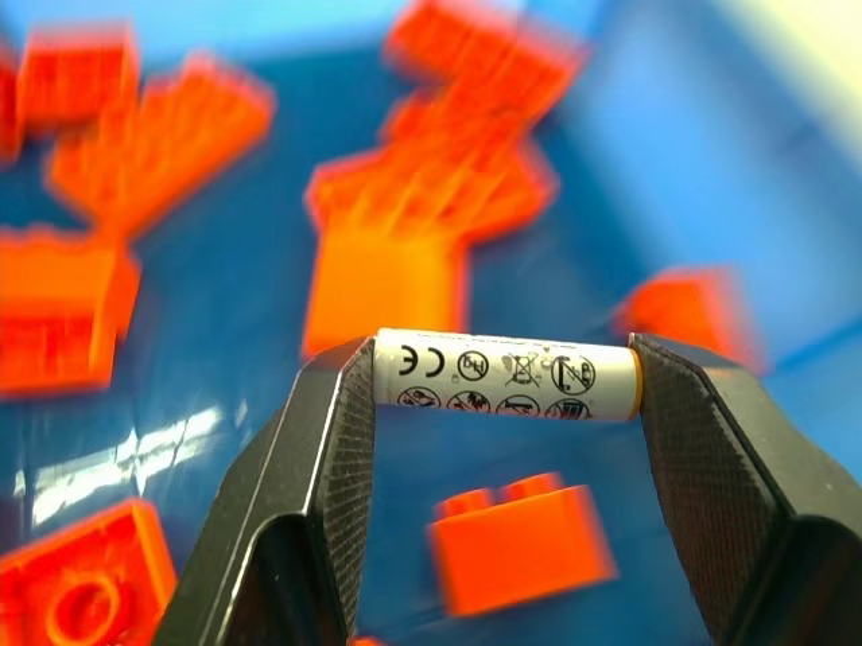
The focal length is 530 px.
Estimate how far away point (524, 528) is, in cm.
11.4
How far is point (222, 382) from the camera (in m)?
0.140
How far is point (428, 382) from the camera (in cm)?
9.7
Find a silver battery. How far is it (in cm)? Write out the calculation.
Position in the image: (504, 377)
Edges: (376, 365), (639, 387)
Apparent size = sqrt((639 - 376)^2 + (387 - 365)^2) = 264 px
Actual size: about 4.8 cm
Distance from the camera = focal length * actual size / apparent size = 530 * 4.8 / 264 = 9.6 cm
